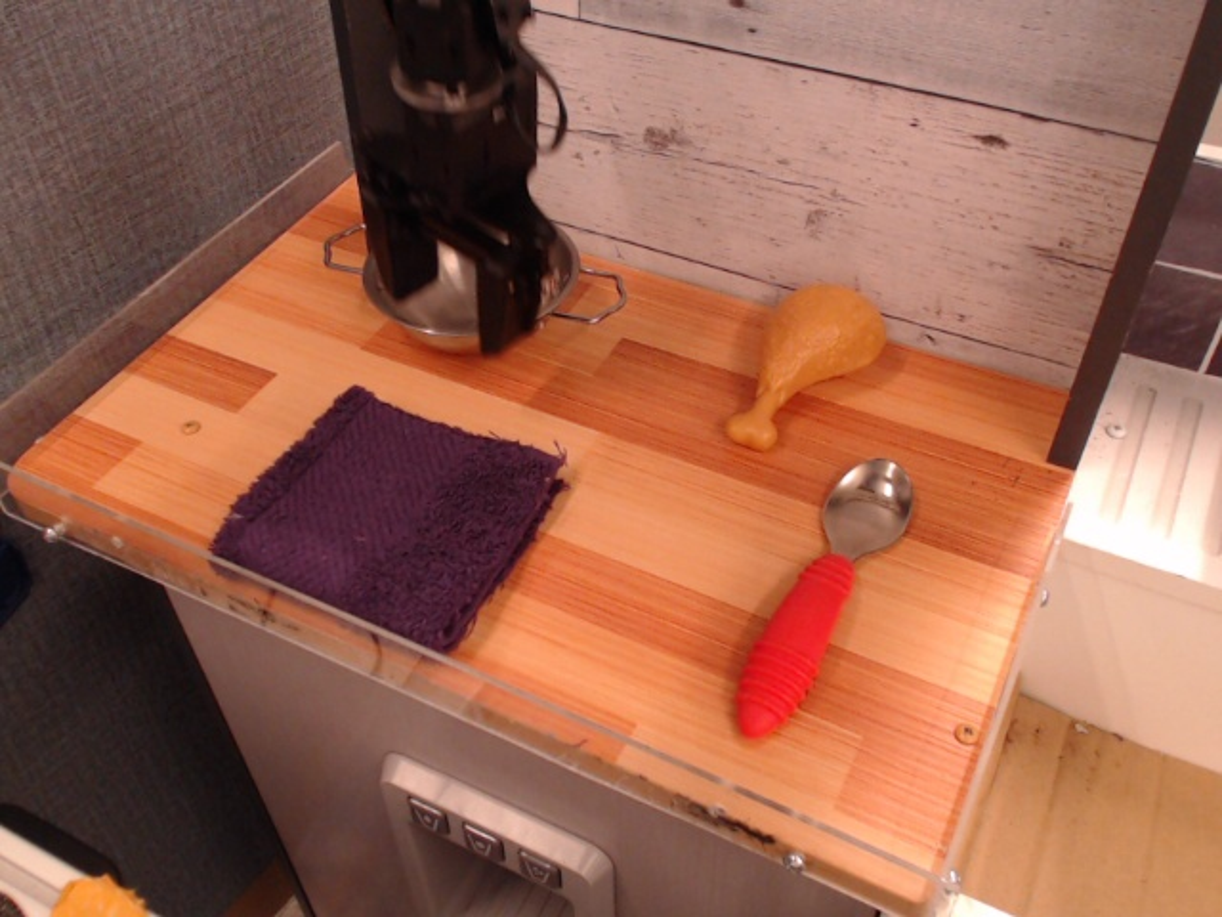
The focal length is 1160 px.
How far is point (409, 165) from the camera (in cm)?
44.6
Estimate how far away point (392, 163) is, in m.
0.46
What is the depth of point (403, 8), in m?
0.39
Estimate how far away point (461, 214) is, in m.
0.47
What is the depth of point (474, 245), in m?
0.46
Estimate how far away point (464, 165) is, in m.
0.43
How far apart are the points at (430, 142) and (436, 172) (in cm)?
1.2
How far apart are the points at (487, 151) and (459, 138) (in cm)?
1.9
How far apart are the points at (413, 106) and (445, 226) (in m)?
0.06
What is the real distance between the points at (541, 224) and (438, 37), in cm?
7.5
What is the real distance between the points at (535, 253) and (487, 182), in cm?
3.5
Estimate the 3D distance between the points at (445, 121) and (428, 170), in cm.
2.8
